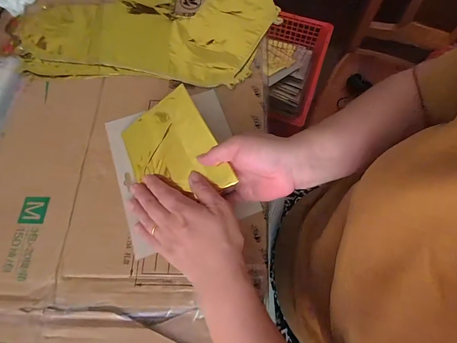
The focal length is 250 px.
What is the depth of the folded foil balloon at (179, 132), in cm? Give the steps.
Edges: (178, 86), (233, 186)
True span ≈ 14.1 cm
Span in the image = √((233 - 178)² + (186 - 86)²) = 114 px
Depth = focal length · true span / span in the image = 250 · 14.1 / 114 = 30.9 cm
